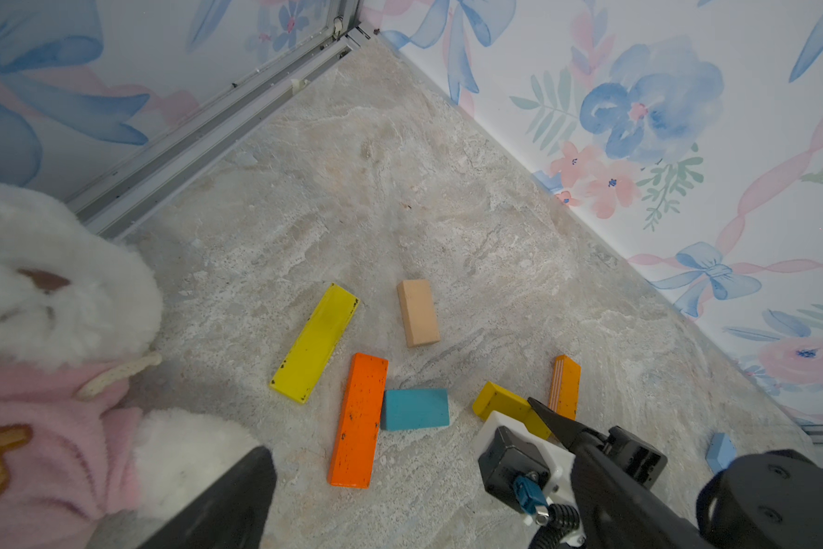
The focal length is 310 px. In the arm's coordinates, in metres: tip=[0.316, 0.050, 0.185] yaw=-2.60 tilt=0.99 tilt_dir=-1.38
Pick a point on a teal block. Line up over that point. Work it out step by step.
Teal block: pixel (411, 408)
Spot straight below the gripper: (318, 444)
Gap right in the picture ≈ 0.070 m
Gap up in the picture ≈ 0.025 m
Picture right, in the arm's axes = (cos(yaw), sin(yaw)) = (cos(-2.60), sin(-2.60)) = (-0.857, -0.516)
Picture up, in the arm's axes = (-sin(yaw), cos(yaw)) = (0.516, -0.857)
Move = gap right · picture right + gap up · picture up = 0.070 · (-0.857, -0.516) + 0.025 · (0.516, -0.857) = (-0.047, -0.058) m
Target = tip + move = (0.316, 0.050) + (-0.047, -0.058) = (0.269, -0.008) m
Distance to move = √((-0.047)² + (-0.058)²) = 0.075 m
Lined up to begin with (within 0.02 m)? 0.075 ≥ 0.02, so no
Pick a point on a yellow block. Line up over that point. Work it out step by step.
Yellow block: pixel (302, 365)
Spot straight below the gripper: (318, 444)
Gap right in the picture ≈ -0.021 m
Gap up in the picture ≈ 0.050 m
Picture right, in the arm's axes = (cos(yaw), sin(yaw)) = (cos(-2.60), sin(-2.60)) = (-0.857, -0.516)
Picture up, in the arm's axes = (-sin(yaw), cos(yaw)) = (0.516, -0.857)
Move = gap right · picture right + gap up · picture up = -0.021 · (-0.857, -0.516) + 0.050 · (0.516, -0.857) = (0.044, -0.032) m
Target = tip + move = (0.316, 0.050) + (0.044, -0.032) = (0.360, 0.018) m
Distance to move = √(0.044² + (-0.032)²) = 0.054 m
Lined up to begin with (within 0.02 m)? 0.054 ≥ 0.02, so no
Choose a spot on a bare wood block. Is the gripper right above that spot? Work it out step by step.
Bare wood block: pixel (414, 290)
Spot straight below the gripper: (318, 444)
Gap right in the picture ≈ 0.068 m
Gap up in the picture ≈ 0.123 m
Picture right, in the arm's axes = (cos(yaw), sin(yaw)) = (cos(-2.60), sin(-2.60)) = (-0.857, -0.516)
Picture up, in the arm's axes = (-sin(yaw), cos(yaw)) = (0.516, -0.857)
Move = gap right · picture right + gap up · picture up = 0.068 · (-0.857, -0.516) + 0.123 · (0.516, -0.857) = (0.005, -0.140) m
Target = tip + move = (0.316, 0.050) + (0.005, -0.140) = (0.321, -0.090) m
Distance to move = √(0.005² + (-0.140)²) = 0.140 m
Lined up (within 0.02 m)? 0.140 ≥ 0.02, so no
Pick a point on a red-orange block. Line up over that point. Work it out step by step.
Red-orange block: pixel (364, 393)
Spot straight below the gripper: (318, 444)
Gap right in the picture ≈ 0.029 m
Gap up in the picture ≈ 0.034 m
Picture right, in the arm's axes = (cos(yaw), sin(yaw)) = (cos(-2.60), sin(-2.60)) = (-0.857, -0.516)
Picture up, in the arm's axes = (-sin(yaw), cos(yaw)) = (0.516, -0.857)
Move = gap right · picture right + gap up · picture up = 0.029 · (-0.857, -0.516) + 0.034 · (0.516, -0.857) = (-0.007, -0.044) m
Target = tip + move = (0.316, 0.050) + (-0.007, -0.044) = (0.309, 0.006) m
Distance to move = √((-0.007)² + (-0.044)²) = 0.045 m
Lined up to begin with (within 0.02 m)? 0.045 ≥ 0.02, so no
